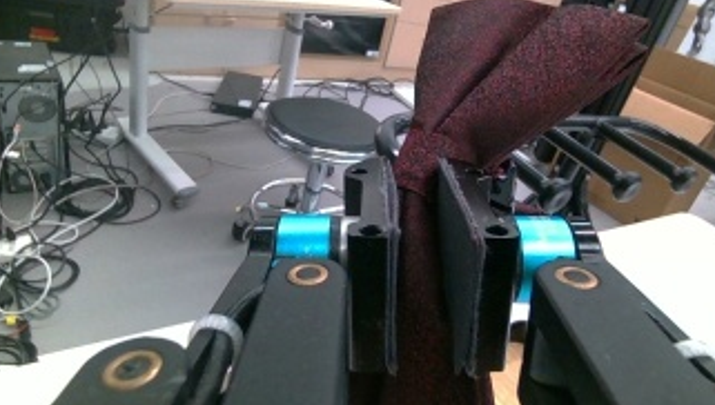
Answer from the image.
Please report the distance between the lens and the dark red cloth located at x=500, y=78. Report lengths in metres. Leave out the unit.
Answer:
0.11
At what distance from the camera does the spot at pixel x=707, y=130 appear? Report lengths in metres. Leave out the unit.
Answer:
1.65
Depth reading at the spot at pixel x=61, y=203? Report lengths in metres. Leave out the unit.
Answer:
1.36
What's the range from the camera to the spot at pixel x=451, y=94? Report lengths in metres. Leave out the unit.
Answer:
0.12
Find which of the spot at pixel x=190, y=174 and the spot at pixel x=435, y=257 lies farther from the camera.
Answer:
spot at pixel x=190, y=174
I want to know how far the spot at pixel x=230, y=272 is from the camera. Report lengths in metres. Leave out the unit.
Answer:
1.31
Measure the dark red cloth located at x=500, y=78 to the spot at pixel x=61, y=203, straight line. Report lengths in metres. Leave out the unit.
Answer:
1.52
How far is the spot at pixel x=206, y=281 from where the picture was taken? Report lengths in metres. Leave out the unit.
Answer:
1.26
